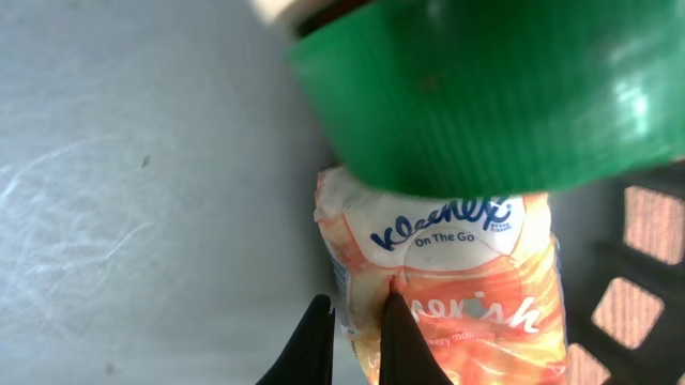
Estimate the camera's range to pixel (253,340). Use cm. The z-distance from the camera to pixel (253,340) is 10.8cm.
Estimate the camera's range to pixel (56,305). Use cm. The z-distance from the camera to pixel (56,305) is 9.3cm.
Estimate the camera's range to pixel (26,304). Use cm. The z-distance from the camera to pixel (26,304) is 9.2cm.
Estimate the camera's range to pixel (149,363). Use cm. The z-distance from the camera to pixel (149,363) is 10.5cm.
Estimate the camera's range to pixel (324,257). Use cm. The z-distance from the camera to pixel (324,257) is 10.0cm.
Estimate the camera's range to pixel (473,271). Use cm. The z-distance from the camera to pixel (473,271) is 8.4cm.
